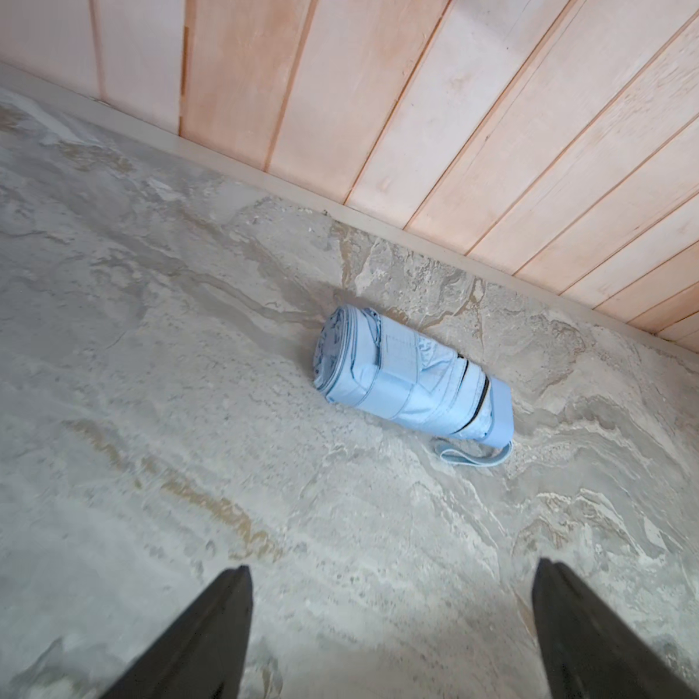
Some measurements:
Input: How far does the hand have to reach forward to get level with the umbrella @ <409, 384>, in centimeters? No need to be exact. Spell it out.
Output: fifteen centimetres
